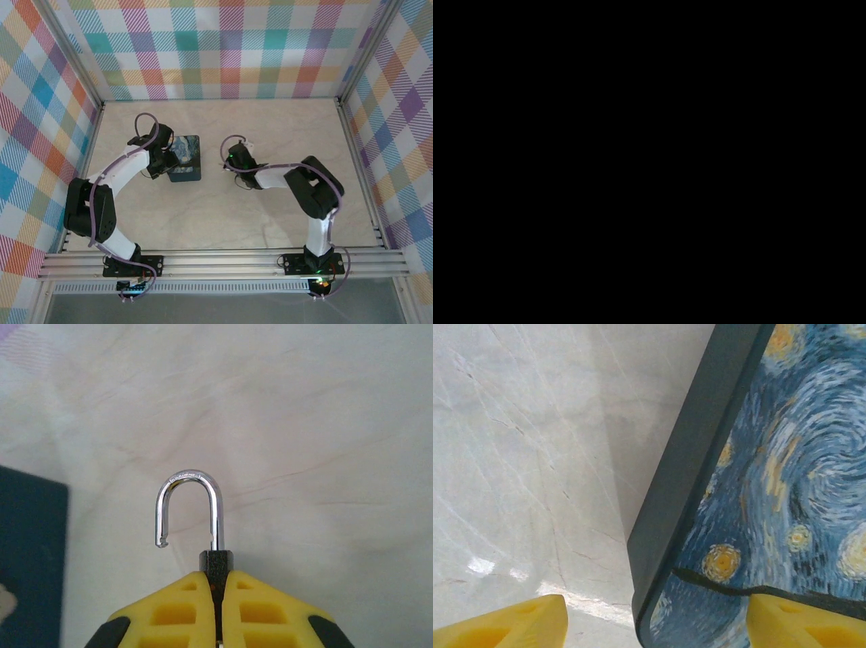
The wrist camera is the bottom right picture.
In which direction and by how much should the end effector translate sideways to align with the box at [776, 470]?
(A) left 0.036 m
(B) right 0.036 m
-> B
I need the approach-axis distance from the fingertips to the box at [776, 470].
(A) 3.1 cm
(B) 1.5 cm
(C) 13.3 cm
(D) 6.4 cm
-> B
